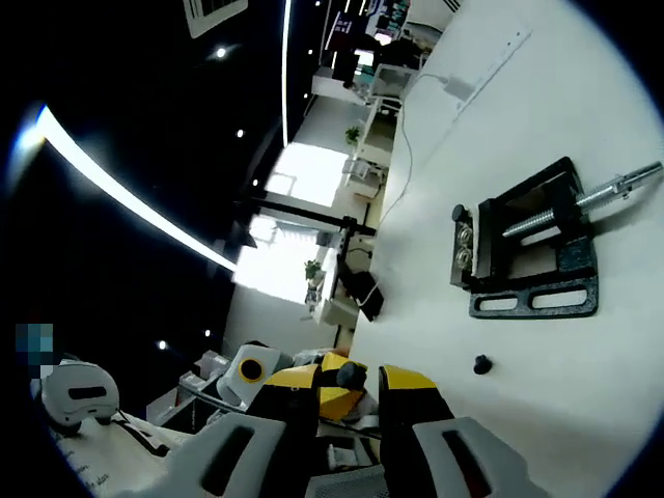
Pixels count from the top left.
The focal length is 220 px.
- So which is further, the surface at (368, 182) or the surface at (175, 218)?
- The surface at (368, 182).
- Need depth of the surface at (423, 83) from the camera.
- 2.0 ft.
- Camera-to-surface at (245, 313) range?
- 13.8 ft.
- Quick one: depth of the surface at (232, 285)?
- 13.8 ft.
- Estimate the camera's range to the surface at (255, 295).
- 14.0 ft.
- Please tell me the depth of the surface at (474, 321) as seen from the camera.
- 0.7 ft.
